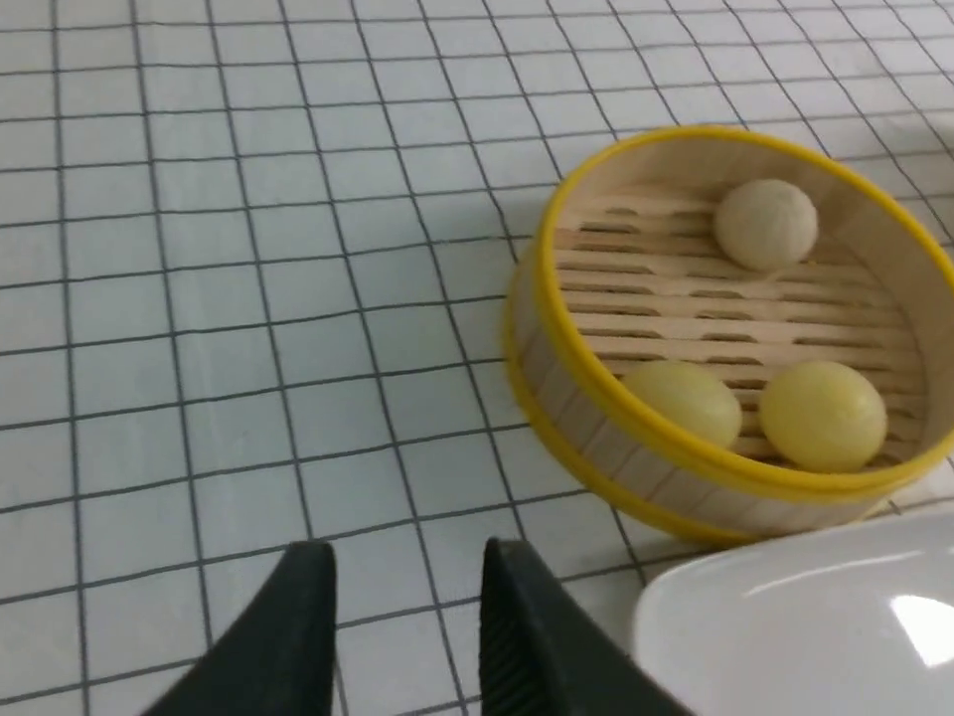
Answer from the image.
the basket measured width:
8.1 in.
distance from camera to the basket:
15.3 in.
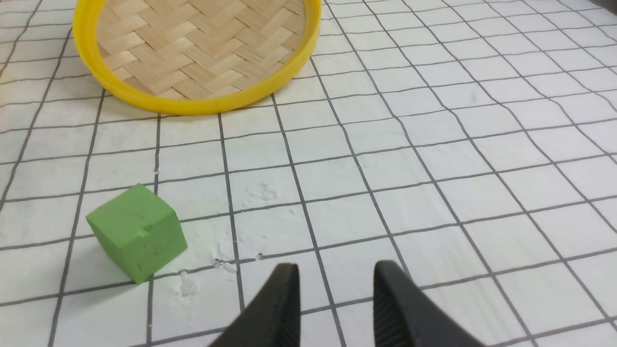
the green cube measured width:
1.8 in.
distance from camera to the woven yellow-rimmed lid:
16.1 in.
